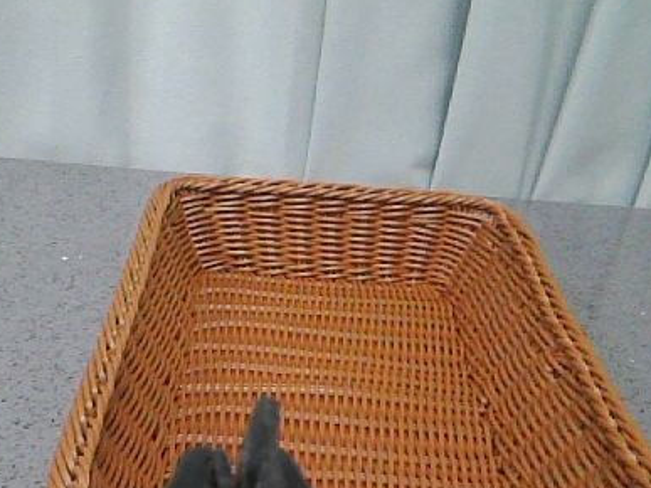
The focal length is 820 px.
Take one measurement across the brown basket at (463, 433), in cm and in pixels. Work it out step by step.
Actual span ≈ 24.6 cm
Edges: (100, 340), (648, 446)
Apparent span = √((648 - 100)² + (446 - 340)²) = 558 px
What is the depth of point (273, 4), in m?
0.66
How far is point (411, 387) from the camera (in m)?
0.47
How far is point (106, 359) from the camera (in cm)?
37.7
